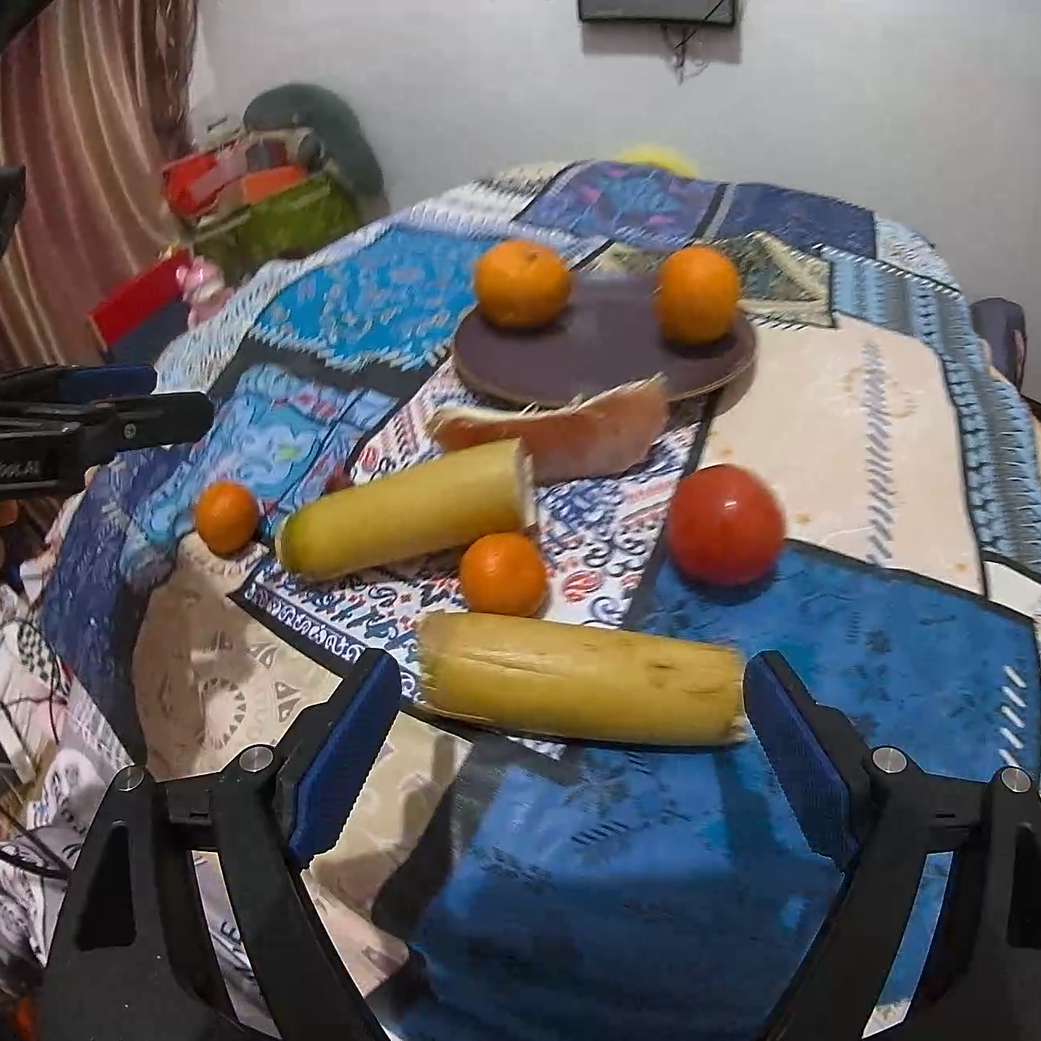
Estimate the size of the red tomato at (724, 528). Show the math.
True span ~ 4.6 cm
Edge pixels: (711, 583), (740, 468)
Span in pixels = sqrt((740 - 711)**2 + (583 - 468)**2) = 119 px
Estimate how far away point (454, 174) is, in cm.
121.9
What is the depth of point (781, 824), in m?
0.133
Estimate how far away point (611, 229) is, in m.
0.484
